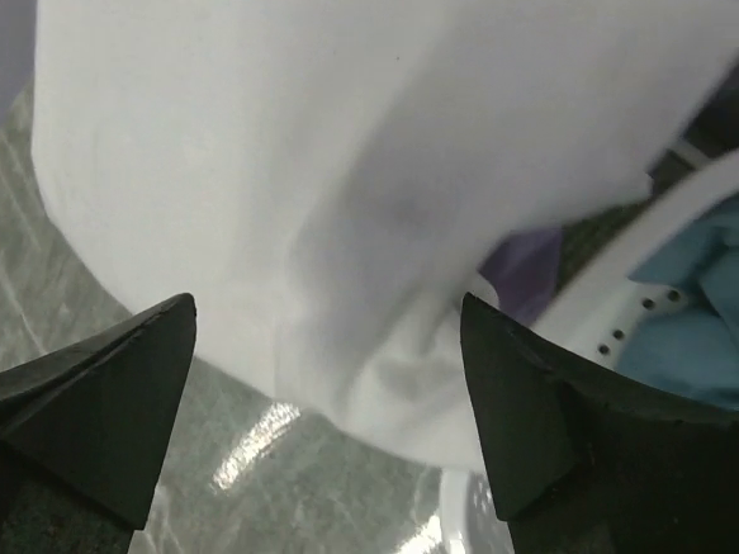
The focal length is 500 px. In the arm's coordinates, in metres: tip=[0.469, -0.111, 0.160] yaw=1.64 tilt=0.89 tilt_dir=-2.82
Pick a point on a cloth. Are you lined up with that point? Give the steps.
Cloth: at (197, 164)
Spot straight below the gripper: (354, 297)
Error right in the picture ≈ -0.075 m
Error up in the picture ≈ 0.052 m
Picture right, in the arm's axes = (cos(yaw), sin(yaw)) = (cos(1.64), sin(1.64)) = (-0.069, 0.998)
Picture up, in the arm's axes = (-sin(yaw), cos(yaw)) = (-0.998, -0.069)
Move = error right × picture right + error up × picture up = -0.075 × (-0.069, 0.998) + 0.052 × (-0.998, -0.069) = (-0.047, -0.078) m
Target = tip + move = (0.469, -0.111) + (-0.047, -0.078) = (0.422, -0.189) m
Distance to move = √((-0.047)² + (-0.078)²) = 0.091 m
Lined up (within 0.02 m)? 0.091 ≥ 0.02, so no
